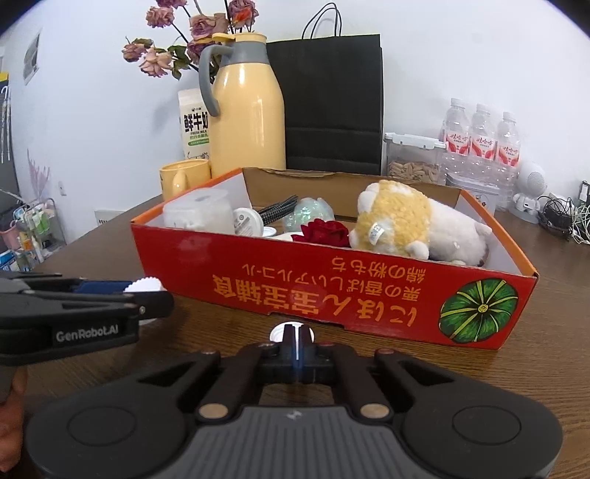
| depth of the point at (461,97) | 17.1 inches. |
| the point at (336,55) distance from the point at (466,127) | 11.9 inches. |
| Euclidean distance the point at (147,62) to the point at (138,80) | 16.5 inches. |
| distance the point at (225,200) to the point at (173,335) | 4.8 inches. |
| distance camera to the point at (147,62) | 15.2 inches. |
| closest between the point at (225,200) and the point at (336,55) | The point at (225,200). |
| sensor-to-point at (173,335) distance | 7.8 inches. |
| distance from camera to the point at (466,127) | 17.3 inches. |
